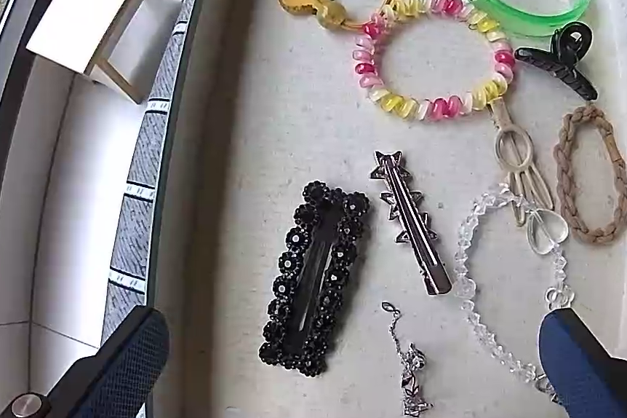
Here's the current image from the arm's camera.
The estimated length of the black beaded clip at (318,257) is 3.2 inches.
The black beaded clip at (318,257) is roughly 1.1 inches across.
The actual distance between the shallow white tray at (269,109) and the spiked silver clip at (403,201) is close to 2.9 inches.
